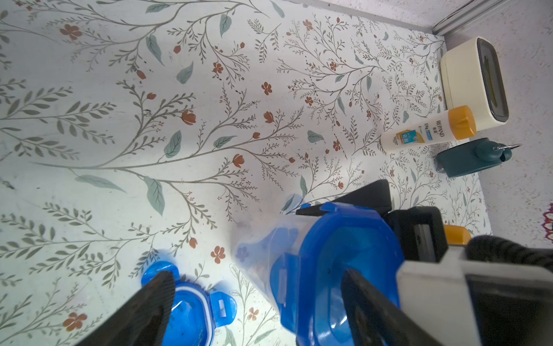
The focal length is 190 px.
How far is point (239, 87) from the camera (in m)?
0.250
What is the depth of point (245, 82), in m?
0.254
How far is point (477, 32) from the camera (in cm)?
50.8
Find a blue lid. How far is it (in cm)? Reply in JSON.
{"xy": [308, 317], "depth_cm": 9.4}
